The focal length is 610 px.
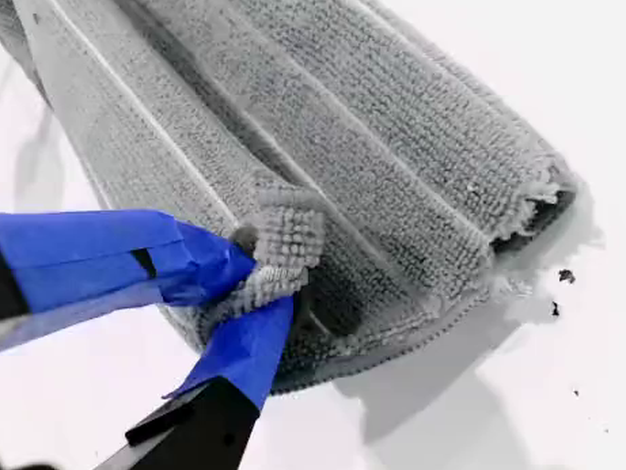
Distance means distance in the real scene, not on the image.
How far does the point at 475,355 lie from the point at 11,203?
24.6cm

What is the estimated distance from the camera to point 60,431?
0.29 m

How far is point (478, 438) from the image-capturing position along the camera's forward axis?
0.17 metres

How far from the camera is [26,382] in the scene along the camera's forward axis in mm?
304

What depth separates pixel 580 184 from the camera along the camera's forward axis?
0.15 metres

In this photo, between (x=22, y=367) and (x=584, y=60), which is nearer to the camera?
(x=584, y=60)

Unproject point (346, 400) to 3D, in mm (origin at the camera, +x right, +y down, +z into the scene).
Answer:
(10, 51, 190)

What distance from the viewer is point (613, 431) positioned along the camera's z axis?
0.14 metres

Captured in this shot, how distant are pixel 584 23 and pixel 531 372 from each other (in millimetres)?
86

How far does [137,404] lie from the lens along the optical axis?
25.4 cm

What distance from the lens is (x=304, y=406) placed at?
0.656 ft

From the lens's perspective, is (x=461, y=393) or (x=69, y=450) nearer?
(x=461, y=393)

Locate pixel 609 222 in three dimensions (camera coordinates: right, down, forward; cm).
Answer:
(6.9, -0.3, 14.3)

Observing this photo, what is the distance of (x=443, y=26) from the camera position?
165 millimetres

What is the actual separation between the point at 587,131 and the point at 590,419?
0.227ft

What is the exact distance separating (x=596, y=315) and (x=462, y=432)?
4.9cm

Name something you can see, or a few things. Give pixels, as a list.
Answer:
- towel (300,103)

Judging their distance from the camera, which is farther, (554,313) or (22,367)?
(22,367)
